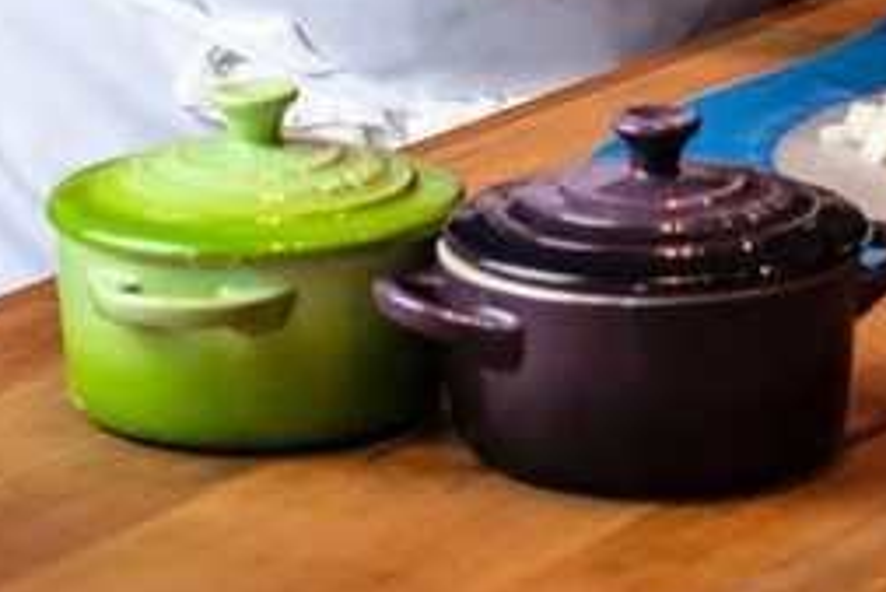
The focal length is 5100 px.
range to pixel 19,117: 1.58 m
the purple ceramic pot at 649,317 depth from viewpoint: 1.19 m
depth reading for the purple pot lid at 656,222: 1.20 m
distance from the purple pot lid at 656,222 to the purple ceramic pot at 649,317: 0.02 m
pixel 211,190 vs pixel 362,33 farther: Pixel 362,33
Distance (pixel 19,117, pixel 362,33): 0.11 m
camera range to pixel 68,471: 1.24 m
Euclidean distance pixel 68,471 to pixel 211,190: 0.08 m
